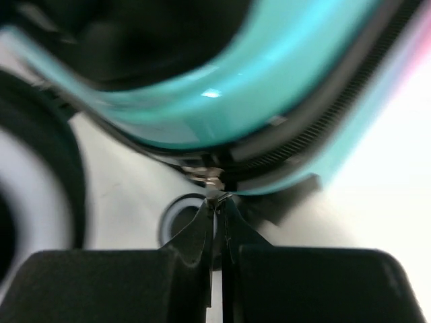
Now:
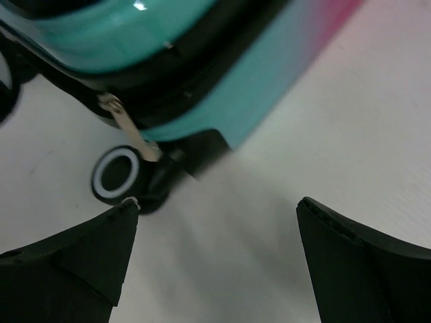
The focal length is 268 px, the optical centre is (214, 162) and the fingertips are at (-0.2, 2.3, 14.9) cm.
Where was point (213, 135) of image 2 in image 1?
[307, 183]
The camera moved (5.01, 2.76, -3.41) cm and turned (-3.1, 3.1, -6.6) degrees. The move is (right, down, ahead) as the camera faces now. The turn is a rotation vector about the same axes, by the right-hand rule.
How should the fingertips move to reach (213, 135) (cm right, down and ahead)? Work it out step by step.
Match in image 1: (307, 183)
Lens distortion: small
With the camera's turn undone = (307, 183) rotated by (3.1, -3.1, 6.6) degrees = (289, 178)
Parallax in x = 289 - 213 = 76 px
Pixels from centre = 289 - 214 = 75 px
Depth = (focal length × move right - pixels from centre × move ahead) / parallax = (268 × 5.01 - 75 × (-3.41)) / 76 = (1342.68 - (-255.75)) / 76 = 1598.43 / 76 = 21.0 cm
Right of the camera = (x - centre x) × depth / focal length = (213 - 214) × 21.0 / 268 = -0.1 cm
Down from the camera = (y - centre y) × depth / focal length = (135 - 162) × 21.0 / 268 = -2.1 cm
Offset = (right, down, depth) - fingertips = (-0.1, -2.1, 21.0) - (-0.2, 2.3, 14.9) = (0.1, -4.4, 6.1) cm
Between the fingers? no
